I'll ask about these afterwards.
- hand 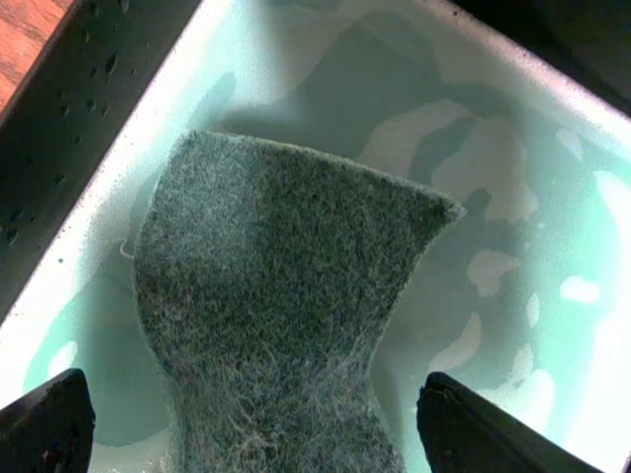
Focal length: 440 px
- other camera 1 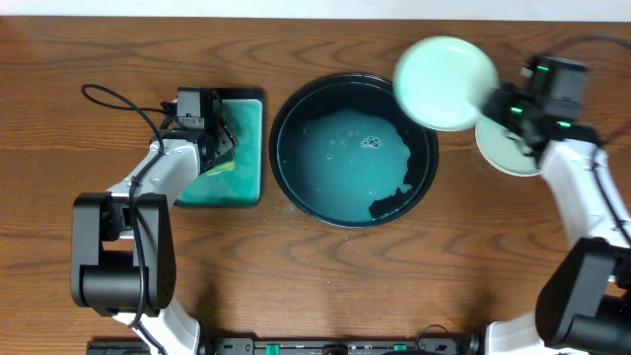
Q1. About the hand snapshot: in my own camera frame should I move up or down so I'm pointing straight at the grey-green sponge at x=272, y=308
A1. In image space, the end effector points at the grey-green sponge at x=272, y=308 after moving up.

